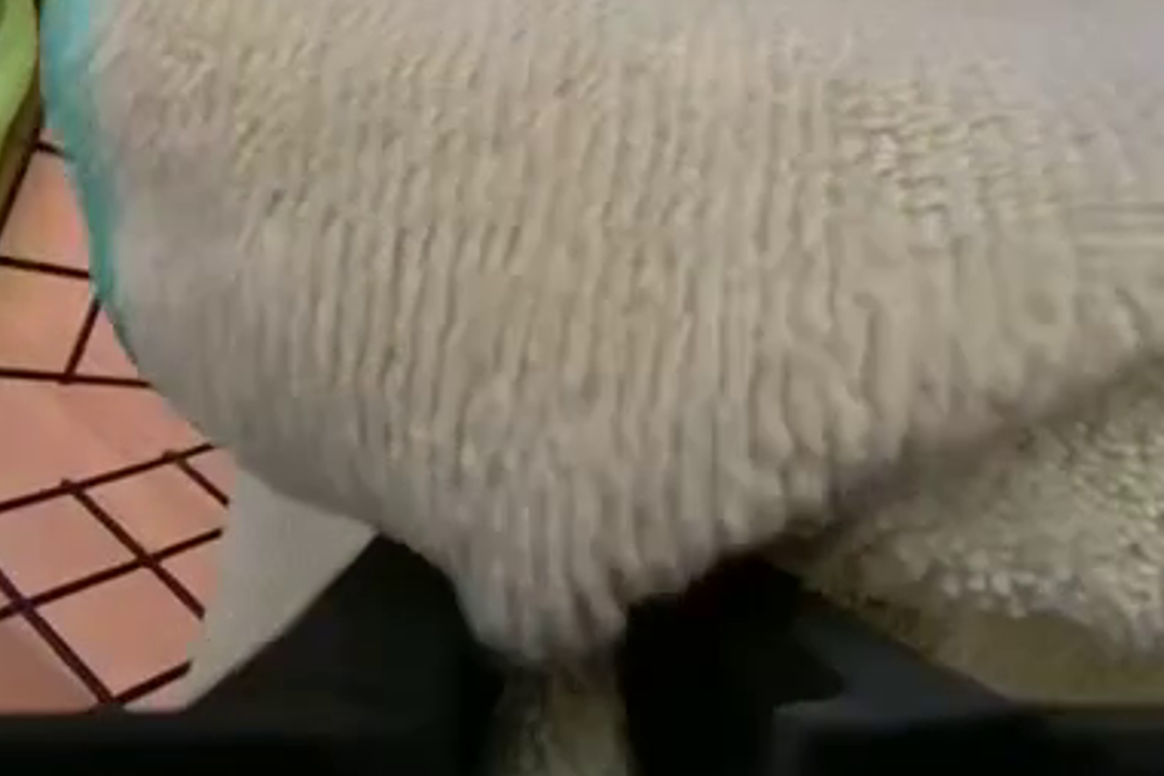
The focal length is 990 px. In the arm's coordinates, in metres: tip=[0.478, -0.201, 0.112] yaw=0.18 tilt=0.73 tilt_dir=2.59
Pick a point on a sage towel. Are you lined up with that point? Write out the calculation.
Sage towel: at (737, 273)
Spot straight below the gripper: (545, 503)
Gap right in the picture ≈ 0.030 m
Gap up in the picture ≈ 0.020 m
Picture right, in the arm's axes = (cos(yaw), sin(yaw)) = (cos(0.18), sin(0.18)) = (0.984, 0.179)
Picture up, in the arm's axes = (-sin(yaw), cos(yaw)) = (-0.179, 0.984)
Move = gap right × picture right + gap up × picture up = 0.030 × (0.984, 0.179) + 0.020 × (-0.179, 0.984) = (0.026, 0.025) m
Target = tip + move = (0.478, -0.201) + (0.026, 0.025) = (0.504, -0.176) m
Distance to move = √(0.026² + 0.025²) = 0.036 m
Lined up (within 0.02 m)? 0.036 ≥ 0.02, so no
